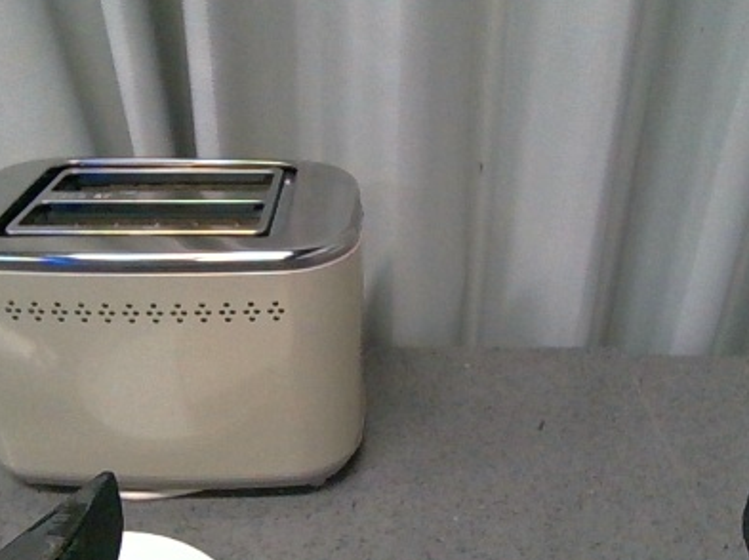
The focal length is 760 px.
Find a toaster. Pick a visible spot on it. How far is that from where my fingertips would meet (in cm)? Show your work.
Where the fingertips would meet: pixel (415, 494), depth ~ 10.0 cm
Toaster: pixel (157, 313), depth ~ 42.0 cm
Ahead = object depth - fingertip depth = 42.0 - 10.0 = 32.0 cm
Right of the fingertips ~ -11.7 cm
Down from the fingertips ~ -2.8 cm
Straight-line distance = sqrt(ahead**2 + right**2 + down**2) = sqrt(32.0**2 + (-11.7)**2 + (-2.8)**2) = 34.2 cm
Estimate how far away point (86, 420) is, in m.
0.46
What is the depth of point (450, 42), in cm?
56.8
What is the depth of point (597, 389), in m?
0.61
